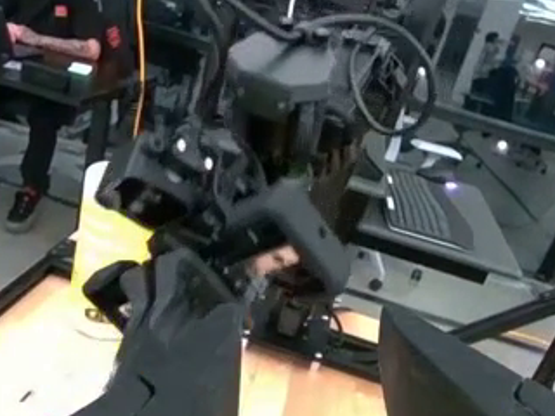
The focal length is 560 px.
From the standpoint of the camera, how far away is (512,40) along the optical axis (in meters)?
3.358

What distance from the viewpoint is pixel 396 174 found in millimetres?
1553

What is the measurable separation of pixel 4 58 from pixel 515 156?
2.887 m

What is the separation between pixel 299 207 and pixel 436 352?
0.189 meters

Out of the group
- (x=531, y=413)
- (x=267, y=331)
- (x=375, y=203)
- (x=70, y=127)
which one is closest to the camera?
(x=531, y=413)

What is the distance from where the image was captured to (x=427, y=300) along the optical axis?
9.805 ft

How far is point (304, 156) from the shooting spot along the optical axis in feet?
1.144

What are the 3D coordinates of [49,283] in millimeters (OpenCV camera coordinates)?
(-332, 110, 800)

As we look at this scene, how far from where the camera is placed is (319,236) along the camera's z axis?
27.8cm

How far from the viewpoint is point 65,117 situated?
249.5 centimetres

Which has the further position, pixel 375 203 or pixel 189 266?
pixel 375 203

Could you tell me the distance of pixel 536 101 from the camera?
344.7 cm

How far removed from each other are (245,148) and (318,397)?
495 millimetres

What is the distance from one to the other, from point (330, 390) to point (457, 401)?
72.3 centimetres

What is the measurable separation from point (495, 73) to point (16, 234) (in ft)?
9.193

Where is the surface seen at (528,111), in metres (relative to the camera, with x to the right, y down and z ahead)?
(1.511, -0.578, 3.465)

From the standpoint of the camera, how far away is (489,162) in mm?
3539

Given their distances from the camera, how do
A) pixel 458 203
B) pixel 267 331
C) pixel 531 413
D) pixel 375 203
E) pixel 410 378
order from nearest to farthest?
pixel 531 413
pixel 410 378
pixel 267 331
pixel 375 203
pixel 458 203

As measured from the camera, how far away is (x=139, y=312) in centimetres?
30.4

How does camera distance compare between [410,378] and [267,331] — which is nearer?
[410,378]

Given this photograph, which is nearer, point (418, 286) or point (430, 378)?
point (430, 378)

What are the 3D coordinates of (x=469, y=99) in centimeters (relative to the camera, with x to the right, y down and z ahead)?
(115.7, -65.3, 347.1)

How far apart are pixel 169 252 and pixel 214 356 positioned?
245 millimetres
